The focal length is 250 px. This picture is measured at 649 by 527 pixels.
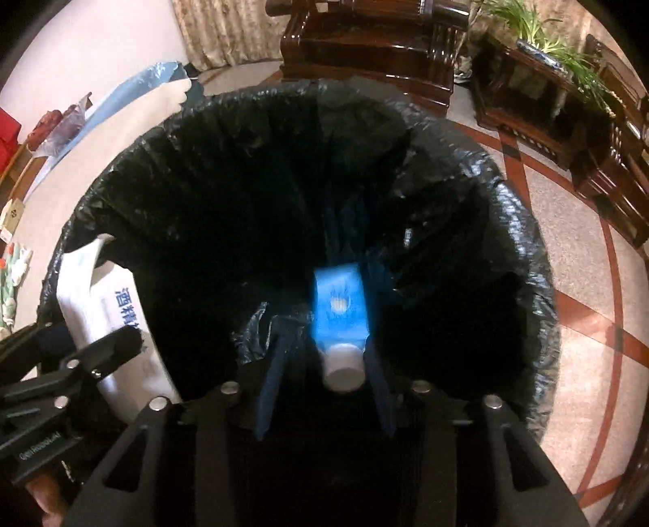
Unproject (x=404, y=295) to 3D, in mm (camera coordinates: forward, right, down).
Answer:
(169, 56, 13)

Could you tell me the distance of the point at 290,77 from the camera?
0.905 metres

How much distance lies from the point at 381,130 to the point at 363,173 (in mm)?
34

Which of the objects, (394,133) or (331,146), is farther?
(331,146)

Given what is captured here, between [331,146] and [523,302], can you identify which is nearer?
[523,302]

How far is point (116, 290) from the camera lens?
0.349 feet

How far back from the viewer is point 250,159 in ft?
0.602

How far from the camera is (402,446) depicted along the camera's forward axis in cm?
5.7

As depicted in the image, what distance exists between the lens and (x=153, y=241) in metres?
0.193

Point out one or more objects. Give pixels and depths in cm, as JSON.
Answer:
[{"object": "black bag", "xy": [284, 101], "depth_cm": 14.3}, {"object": "white pack", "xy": [122, 316], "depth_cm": 10.7}, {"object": "white cap", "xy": [344, 369], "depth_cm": 10.3}]

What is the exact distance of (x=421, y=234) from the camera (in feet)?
0.449

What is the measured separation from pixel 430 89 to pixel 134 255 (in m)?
1.092

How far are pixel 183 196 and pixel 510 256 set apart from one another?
0.792 ft

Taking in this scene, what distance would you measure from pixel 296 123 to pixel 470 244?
0.139 metres

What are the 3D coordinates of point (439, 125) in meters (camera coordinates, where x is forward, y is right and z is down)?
(0.109, 0.063, -0.083)

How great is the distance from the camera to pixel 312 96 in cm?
13.5

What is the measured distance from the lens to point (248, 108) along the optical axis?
149mm

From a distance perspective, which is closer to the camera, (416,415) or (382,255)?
(416,415)
